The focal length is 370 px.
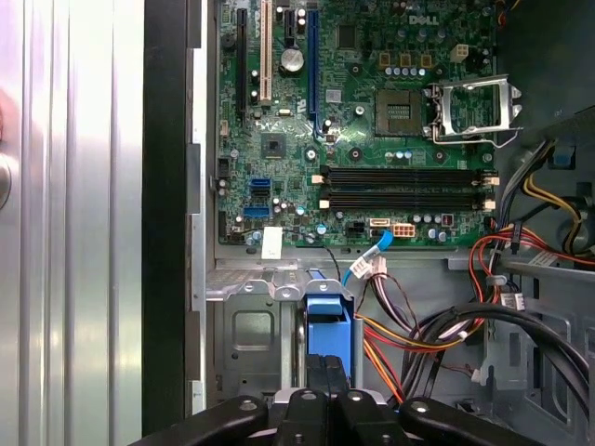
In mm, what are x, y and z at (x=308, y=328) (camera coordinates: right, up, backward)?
(5, -50, -183)

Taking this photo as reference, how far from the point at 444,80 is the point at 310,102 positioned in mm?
122

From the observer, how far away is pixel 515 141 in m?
0.324

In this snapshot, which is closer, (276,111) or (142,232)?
(142,232)

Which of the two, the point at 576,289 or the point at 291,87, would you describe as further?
the point at 291,87

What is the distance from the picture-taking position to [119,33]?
0.329m

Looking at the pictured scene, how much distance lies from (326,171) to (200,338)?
0.178m

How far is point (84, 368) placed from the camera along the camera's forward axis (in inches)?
12.94

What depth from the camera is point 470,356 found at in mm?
337

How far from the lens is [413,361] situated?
277mm

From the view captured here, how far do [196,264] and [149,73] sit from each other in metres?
0.087

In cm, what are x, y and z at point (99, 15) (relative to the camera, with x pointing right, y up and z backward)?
(-17.9, 19.2, -32.9)

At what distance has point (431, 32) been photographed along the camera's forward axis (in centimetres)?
32.3

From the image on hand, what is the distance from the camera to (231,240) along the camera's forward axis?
31.3cm

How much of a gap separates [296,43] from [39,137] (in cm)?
24.4

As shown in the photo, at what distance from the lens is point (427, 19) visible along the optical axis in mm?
323

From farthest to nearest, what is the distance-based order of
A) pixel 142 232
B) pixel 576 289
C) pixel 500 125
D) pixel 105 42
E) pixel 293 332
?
pixel 105 42
pixel 500 125
pixel 576 289
pixel 293 332
pixel 142 232

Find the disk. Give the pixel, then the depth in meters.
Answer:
(327, 323), 0.180 meters
